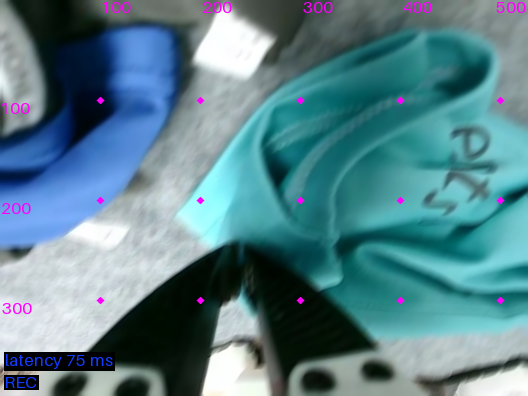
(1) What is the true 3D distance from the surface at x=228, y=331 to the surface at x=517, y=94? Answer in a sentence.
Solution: Measured in 3D, the distance from the surface at x=228, y=331 to the surface at x=517, y=94 is 195 mm.
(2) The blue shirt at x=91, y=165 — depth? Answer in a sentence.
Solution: Measured from the camera, the blue shirt at x=91, y=165 is 109 mm away.
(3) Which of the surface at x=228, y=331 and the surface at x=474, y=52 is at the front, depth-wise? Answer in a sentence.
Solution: Of the two, the surface at x=228, y=331 and the surface at x=474, y=52, the one nearest the camera is the surface at x=474, y=52.
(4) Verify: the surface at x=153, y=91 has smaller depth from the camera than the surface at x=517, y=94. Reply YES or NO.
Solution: YES.
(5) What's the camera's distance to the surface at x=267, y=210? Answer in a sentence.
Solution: Seen from the camera, the surface at x=267, y=210 lies at a depth of 120 mm.
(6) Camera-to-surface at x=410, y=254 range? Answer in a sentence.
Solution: The depth of the surface at x=410, y=254 is 137 mm.
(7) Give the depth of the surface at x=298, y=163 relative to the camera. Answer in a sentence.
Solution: Measured from the camera, the surface at x=298, y=163 is 120 mm away.
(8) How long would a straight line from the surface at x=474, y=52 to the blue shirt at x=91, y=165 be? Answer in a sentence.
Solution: The Euclidean distance from the surface at x=474, y=52 to the blue shirt at x=91, y=165 measures 114 mm.
